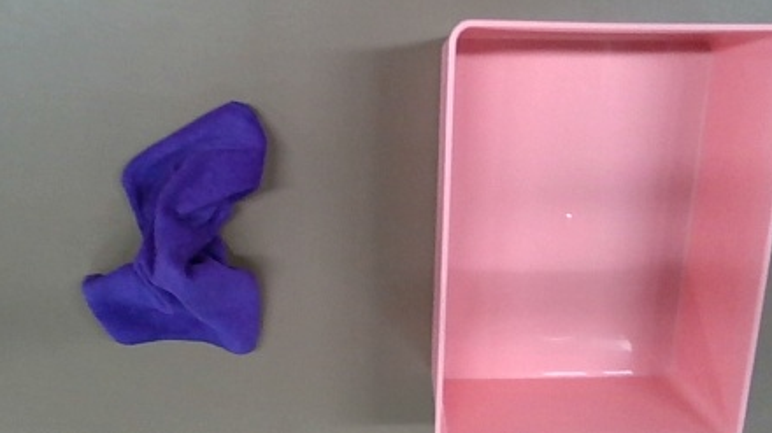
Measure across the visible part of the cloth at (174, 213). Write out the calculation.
Real size ≈ 17.7 cm
Endpoints: (170, 339), (177, 132)
Size in the image = √((177 − 170)² + (339 − 132)²) = 207 px
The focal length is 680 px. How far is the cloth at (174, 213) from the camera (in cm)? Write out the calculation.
Depth = focal length × real size ÷ size in the image = 680 × 17.7 ÷ 207 = 58.1 cm
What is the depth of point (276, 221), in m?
0.58
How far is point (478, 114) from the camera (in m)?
0.56
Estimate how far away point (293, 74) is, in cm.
54.6
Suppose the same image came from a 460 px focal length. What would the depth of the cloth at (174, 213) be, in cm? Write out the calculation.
Depth = focal length × real size ÷ size in the image = 460 × 17.7 ÷ 207 = 39.3 cm
